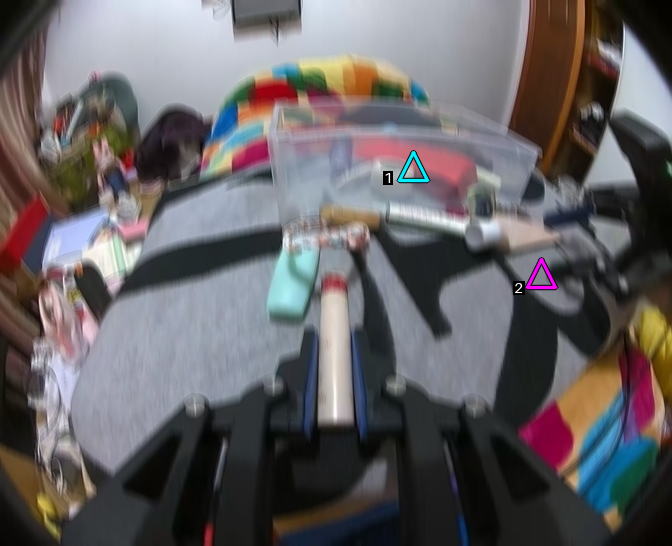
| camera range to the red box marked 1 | 180 millimetres |
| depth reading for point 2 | 159 millimetres |
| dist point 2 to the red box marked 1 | 134 millimetres |
